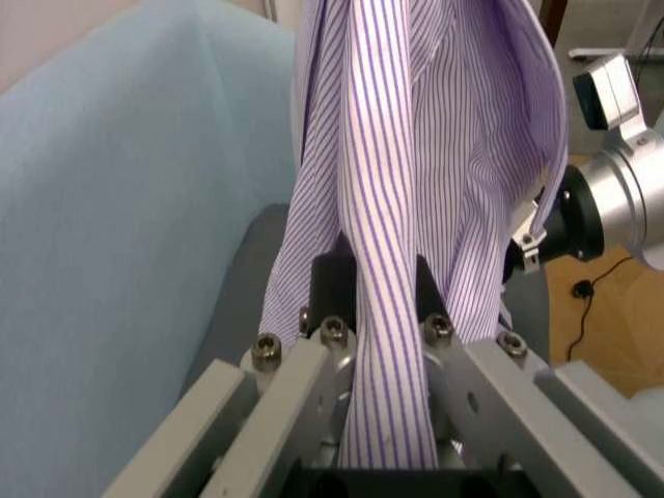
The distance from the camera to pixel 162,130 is 21.4in.
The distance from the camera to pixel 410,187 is 4.3in.
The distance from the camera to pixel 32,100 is 15.1in.
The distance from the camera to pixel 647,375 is 33.8in.
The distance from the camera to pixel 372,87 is 4.2in.
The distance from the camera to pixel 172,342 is 22.7in.
